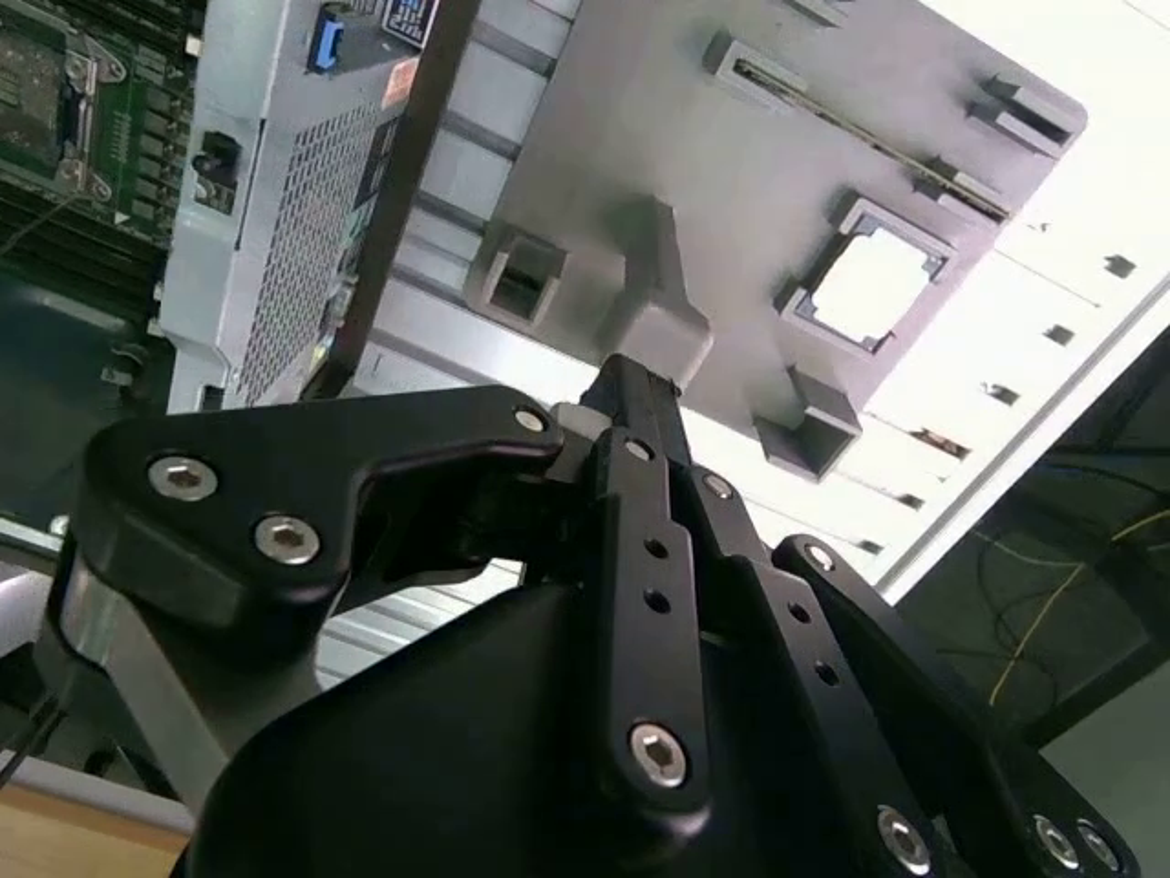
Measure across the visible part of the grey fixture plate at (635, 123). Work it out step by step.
Actual span: about 21.4 cm
Edges: (549, 90), (962, 278)
Apparent span = sqrt((962 - 549)^2 + (278 - 90)^2) = 454 px
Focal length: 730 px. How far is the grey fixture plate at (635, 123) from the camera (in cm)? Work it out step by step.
Depth = focal length * actual span / apparent span = 730 * 21.4 / 454 = 34.4 cm
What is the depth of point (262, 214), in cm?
19.7
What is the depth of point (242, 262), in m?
0.197
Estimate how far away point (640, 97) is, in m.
0.315
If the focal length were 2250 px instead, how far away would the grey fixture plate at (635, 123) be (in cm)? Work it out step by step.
Depth = focal length * actual span / apparent span = 2250 * 21.4 / 454 = 106.1 cm
